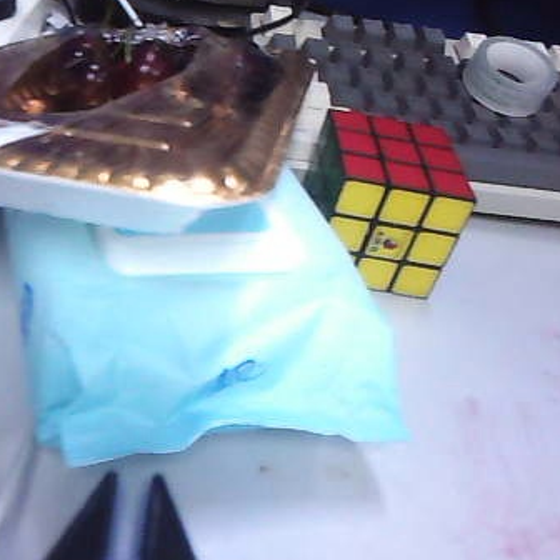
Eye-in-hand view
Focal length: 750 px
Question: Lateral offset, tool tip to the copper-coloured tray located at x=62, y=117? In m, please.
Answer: 0.037 left

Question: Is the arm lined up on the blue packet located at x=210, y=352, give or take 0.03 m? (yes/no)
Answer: No.

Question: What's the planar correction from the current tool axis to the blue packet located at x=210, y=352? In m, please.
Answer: 0.009 right, then 0.078 down

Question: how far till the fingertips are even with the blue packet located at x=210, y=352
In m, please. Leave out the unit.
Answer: 0.109

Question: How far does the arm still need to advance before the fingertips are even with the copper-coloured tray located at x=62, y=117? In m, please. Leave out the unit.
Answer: 0.148

